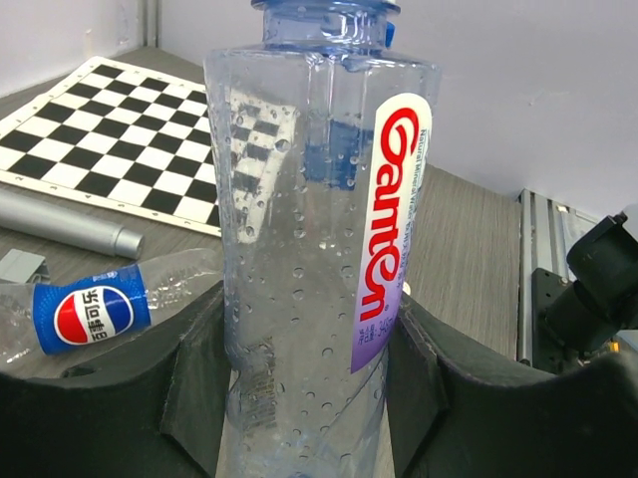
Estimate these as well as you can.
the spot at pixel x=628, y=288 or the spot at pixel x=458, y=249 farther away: the spot at pixel x=458, y=249
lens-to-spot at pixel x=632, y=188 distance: 66.4 cm
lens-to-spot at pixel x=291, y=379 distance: 10.5 cm
